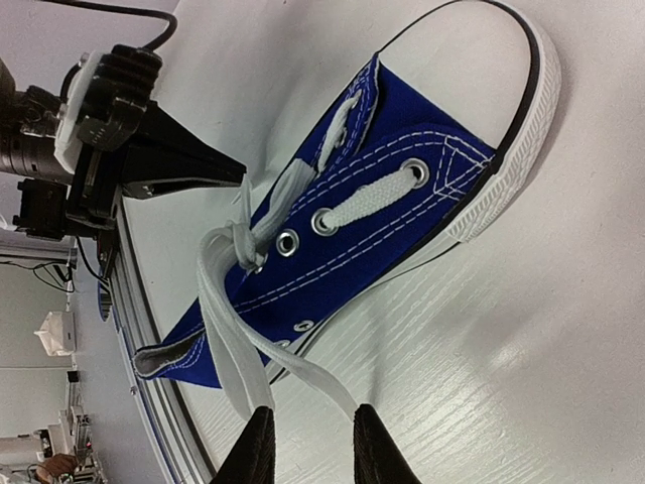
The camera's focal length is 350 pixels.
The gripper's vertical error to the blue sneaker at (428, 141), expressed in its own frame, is 7.1 cm up.
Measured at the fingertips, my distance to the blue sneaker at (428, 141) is 8.9 cm.
